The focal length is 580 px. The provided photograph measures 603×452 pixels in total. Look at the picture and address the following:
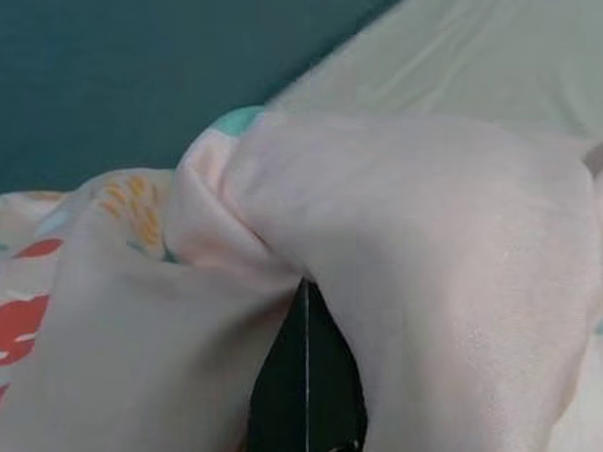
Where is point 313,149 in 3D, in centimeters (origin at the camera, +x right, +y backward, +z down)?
(0.2, -11.9, -1.6)

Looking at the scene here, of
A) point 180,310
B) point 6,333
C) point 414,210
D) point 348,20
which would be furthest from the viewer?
point 348,20

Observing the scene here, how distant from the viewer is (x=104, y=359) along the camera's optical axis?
0.103 meters

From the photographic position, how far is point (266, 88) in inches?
25.47

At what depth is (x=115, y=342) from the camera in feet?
0.351

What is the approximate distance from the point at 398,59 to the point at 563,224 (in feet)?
2.054

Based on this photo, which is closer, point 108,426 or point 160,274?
point 108,426

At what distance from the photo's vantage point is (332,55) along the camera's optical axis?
2.220ft

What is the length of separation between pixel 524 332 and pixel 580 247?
0.069ft

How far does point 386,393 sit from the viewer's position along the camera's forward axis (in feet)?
0.231

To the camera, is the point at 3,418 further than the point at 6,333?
No

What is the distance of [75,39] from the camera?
1.405 feet

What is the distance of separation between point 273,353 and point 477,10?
30.13 inches

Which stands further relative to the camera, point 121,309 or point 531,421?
point 121,309

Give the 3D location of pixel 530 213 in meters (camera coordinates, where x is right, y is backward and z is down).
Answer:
(0.036, -0.090, -0.002)

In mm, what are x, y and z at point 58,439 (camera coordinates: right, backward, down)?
(-38, -93, 33)

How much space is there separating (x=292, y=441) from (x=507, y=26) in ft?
2.441

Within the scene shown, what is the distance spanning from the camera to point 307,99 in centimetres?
61.9

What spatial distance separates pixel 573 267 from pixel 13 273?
128mm

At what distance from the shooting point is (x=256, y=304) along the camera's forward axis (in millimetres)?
103

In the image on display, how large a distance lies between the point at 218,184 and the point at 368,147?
3.3 centimetres

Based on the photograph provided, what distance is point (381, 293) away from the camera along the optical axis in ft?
0.251

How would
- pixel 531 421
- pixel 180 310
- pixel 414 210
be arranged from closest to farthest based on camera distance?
1. pixel 531 421
2. pixel 414 210
3. pixel 180 310
